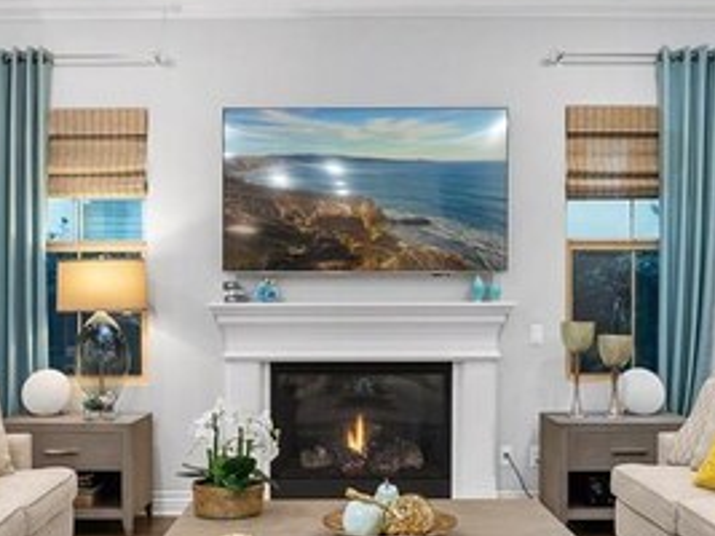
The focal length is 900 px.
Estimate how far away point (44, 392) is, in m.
4.645
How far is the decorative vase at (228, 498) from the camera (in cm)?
309.2
